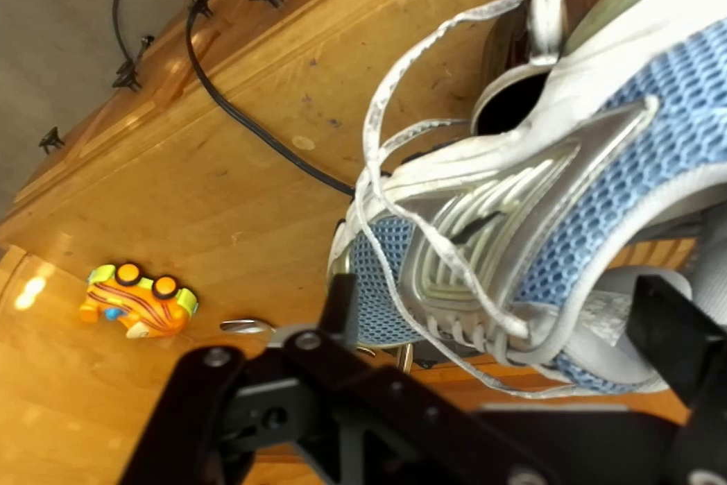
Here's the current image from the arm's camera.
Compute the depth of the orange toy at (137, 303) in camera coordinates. I'd estimate 59 centimeters.
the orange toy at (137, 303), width I'd estimate 8 centimeters.
